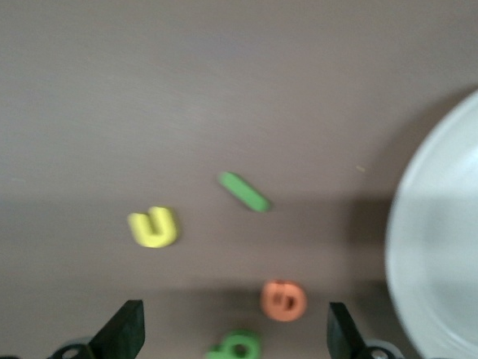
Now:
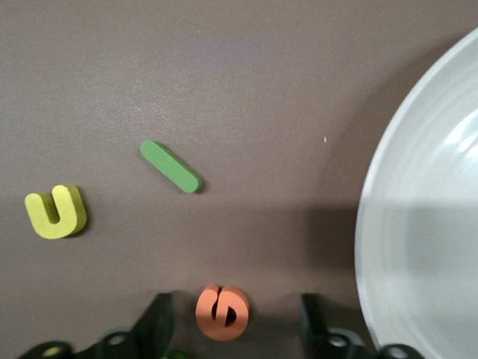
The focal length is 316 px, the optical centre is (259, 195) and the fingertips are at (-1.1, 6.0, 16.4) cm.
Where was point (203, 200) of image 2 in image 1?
[269, 216]
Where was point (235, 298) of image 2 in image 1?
[291, 289]
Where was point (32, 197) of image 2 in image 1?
[134, 216]
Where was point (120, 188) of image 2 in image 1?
[204, 208]
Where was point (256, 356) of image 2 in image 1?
[311, 331]
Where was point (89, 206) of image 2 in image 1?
[180, 223]
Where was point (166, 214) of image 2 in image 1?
[240, 228]
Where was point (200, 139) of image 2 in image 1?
[266, 170]
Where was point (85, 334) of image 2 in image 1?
[178, 318]
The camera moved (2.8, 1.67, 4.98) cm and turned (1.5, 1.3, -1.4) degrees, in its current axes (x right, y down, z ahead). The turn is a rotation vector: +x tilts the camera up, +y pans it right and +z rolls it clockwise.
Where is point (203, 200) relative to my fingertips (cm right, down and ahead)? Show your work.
In image 1: (269, 216)
Lens distortion: small
Corrected for the turn = (269, 216) rotated by (-1.5, -1.3, 1.4) degrees = (261, 224)
Shift in x = 261 - 203 = 58 px
Pixels from centre = 261 - 259 = 2 px
Depth = (focal length * move right - pixels from centre * move ahead) / shift = (316 * 2.8 - 2 * 4.98) / 58 = (884.8 - 9.96) / 58 = 874.84 / 58 = 15.1 cm
Right of the camera = (x - centre x) * depth / focal length = (203 - 259) * 15.1 / 316 = -2.7 cm
Down from the camera = (y - centre y) * depth / focal length = (200 - 195) * 15.1 / 316 = 0.2 cm
Offset = (right, down, depth) - fingertips = (-2.7, 0.2, 15.1) - (-1.1, 6.0, 16.4) = (-1.6, -5.8, -1.3) cm
Between the fingers? no
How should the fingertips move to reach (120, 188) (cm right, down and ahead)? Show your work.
In image 1: (204, 208)
Lens distortion: small
Corrected for the turn = (204, 208) rotated by (-1.5, -1.3, 1.4) degrees = (196, 215)
Shift in x = 196 - 120 = 76 px
Pixels from centre = 196 - 259 = -63 px
Depth = (focal length * move right - pixels from centre * move ahead) / shift = (316 * 2.8 - (-63) * 4.98) / 76 = (884.8 - (-313.74)) / 76 = 1198.54 / 76 = 15.8 cm
Right of the camera = (x - centre x) * depth / focal length = (120 - 259) * 15.8 / 316 = -7.0 cm
Down from the camera = (y - centre y) * depth / focal length = (188 - 195) * 15.8 / 316 = -0.4 cm
Offset = (right, down, depth) - fingertips = (-7.0, -0.4, 15.8) - (-1.1, 6.0, 16.4) = (-5.9, -6.4, -0.6) cm
Between the fingers? no
